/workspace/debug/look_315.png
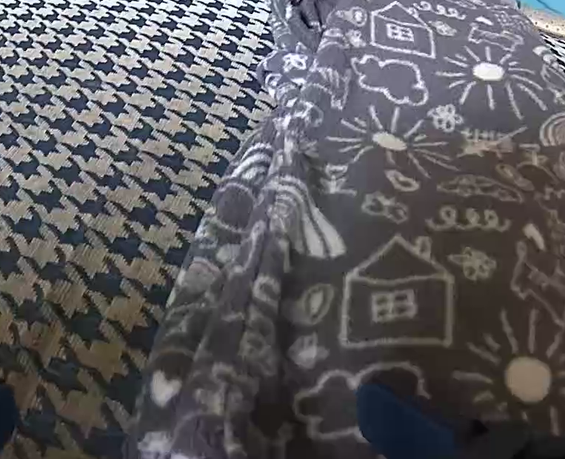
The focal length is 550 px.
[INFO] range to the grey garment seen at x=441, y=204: 8.6 inches.
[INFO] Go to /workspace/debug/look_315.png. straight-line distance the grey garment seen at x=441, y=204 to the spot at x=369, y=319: 2.5 inches.
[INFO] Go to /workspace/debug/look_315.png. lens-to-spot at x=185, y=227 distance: 9.5 inches.
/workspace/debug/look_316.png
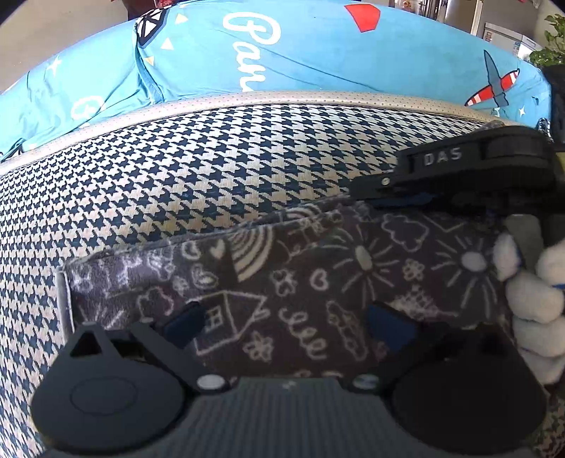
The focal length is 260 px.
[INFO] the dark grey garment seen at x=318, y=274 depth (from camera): 6.1 inches.
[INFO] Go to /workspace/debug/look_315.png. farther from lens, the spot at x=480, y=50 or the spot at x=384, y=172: The spot at x=480, y=50.
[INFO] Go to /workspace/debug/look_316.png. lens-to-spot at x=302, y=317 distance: 5.5 inches.
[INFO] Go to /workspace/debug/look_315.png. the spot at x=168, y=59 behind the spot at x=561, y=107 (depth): 3.2 inches.
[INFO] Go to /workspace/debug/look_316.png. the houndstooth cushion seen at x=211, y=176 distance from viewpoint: 9.7 inches.
